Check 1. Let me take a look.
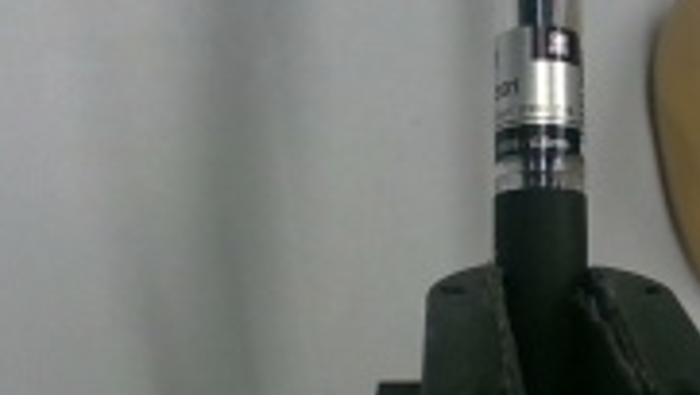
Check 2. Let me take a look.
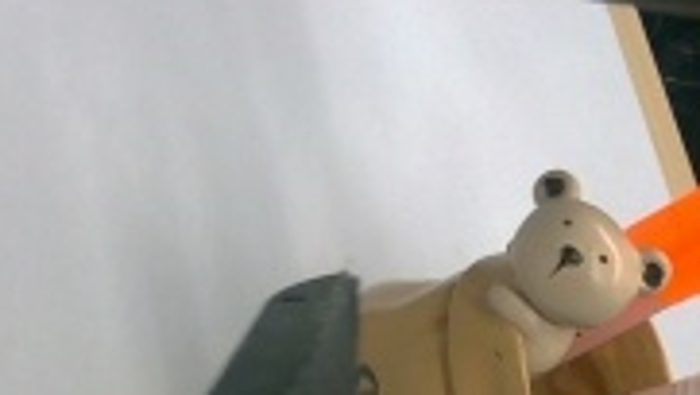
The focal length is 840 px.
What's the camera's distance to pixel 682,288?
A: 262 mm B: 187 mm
B: 187 mm

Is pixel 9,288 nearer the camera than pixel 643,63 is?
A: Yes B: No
A: Yes

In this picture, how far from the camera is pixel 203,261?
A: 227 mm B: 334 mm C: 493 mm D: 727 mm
A: 227 mm

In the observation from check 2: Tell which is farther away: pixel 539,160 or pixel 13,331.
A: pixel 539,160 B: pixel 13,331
A: pixel 539,160

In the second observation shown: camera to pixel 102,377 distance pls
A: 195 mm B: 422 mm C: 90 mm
A: 195 mm

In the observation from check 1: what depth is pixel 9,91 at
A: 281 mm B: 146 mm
B: 146 mm

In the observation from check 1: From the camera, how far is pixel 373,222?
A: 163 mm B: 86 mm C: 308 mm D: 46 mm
A: 163 mm

